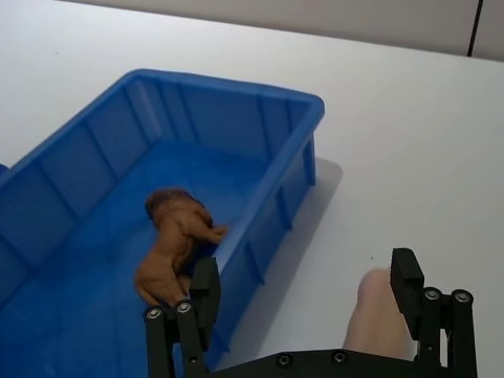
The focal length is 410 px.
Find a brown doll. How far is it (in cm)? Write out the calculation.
Pixel: (174, 240)
Endpoints: (137, 292), (197, 200)
Apparent size = sqrt((197 - 137)**2 + (292 - 200)**2) = 110 px
Real size ~ 7.1 cm
Depth = focal length * real size / apparent size = 410 * 7.1 / 110 = 26.5 cm
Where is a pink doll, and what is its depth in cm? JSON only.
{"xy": [370, 312], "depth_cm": 20.2}
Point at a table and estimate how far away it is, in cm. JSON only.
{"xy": [483, 173], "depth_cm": 32.8}
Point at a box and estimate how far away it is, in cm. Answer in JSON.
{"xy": [275, 103], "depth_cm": 31.1}
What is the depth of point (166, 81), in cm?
34.3
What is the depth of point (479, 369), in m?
0.224
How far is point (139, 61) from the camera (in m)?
0.517
